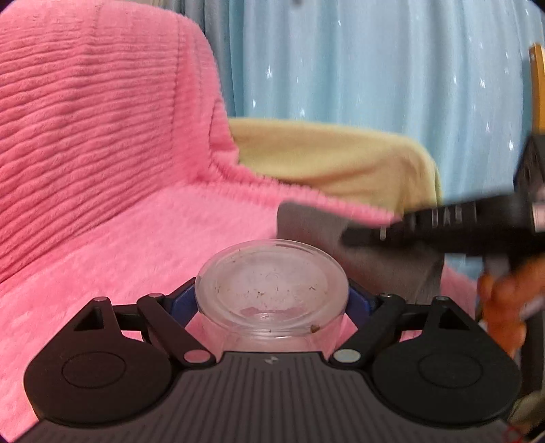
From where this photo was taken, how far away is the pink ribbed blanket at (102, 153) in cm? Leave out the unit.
29.4
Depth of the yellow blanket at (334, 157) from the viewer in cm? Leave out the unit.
44.9
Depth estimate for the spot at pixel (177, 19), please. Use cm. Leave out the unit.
35.8
